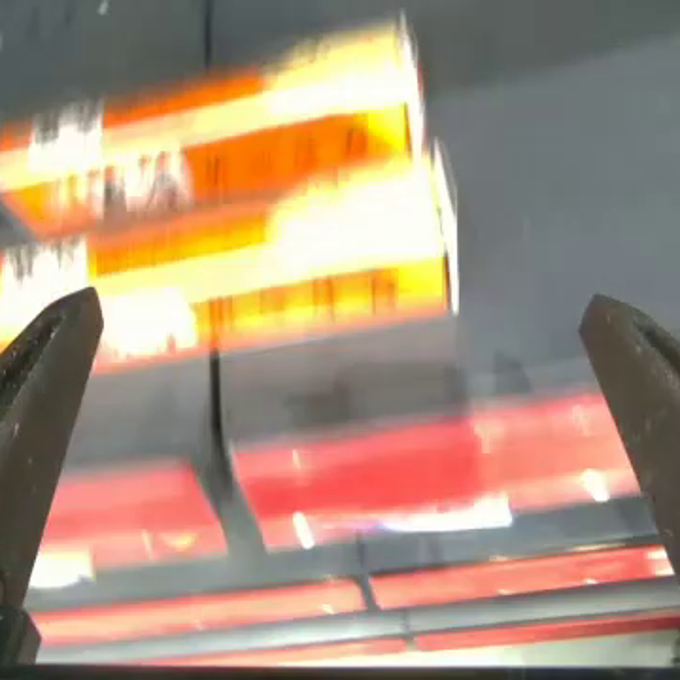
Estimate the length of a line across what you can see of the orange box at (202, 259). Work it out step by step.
Physical span ≈ 5.4 cm
Opposite edges: (194, 212), (217, 345)
Apparent span = √((217 - 194)² + (345 - 212)²) = 135 px
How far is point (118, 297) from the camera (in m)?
0.23
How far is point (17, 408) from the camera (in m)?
0.09
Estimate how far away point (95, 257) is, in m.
0.23
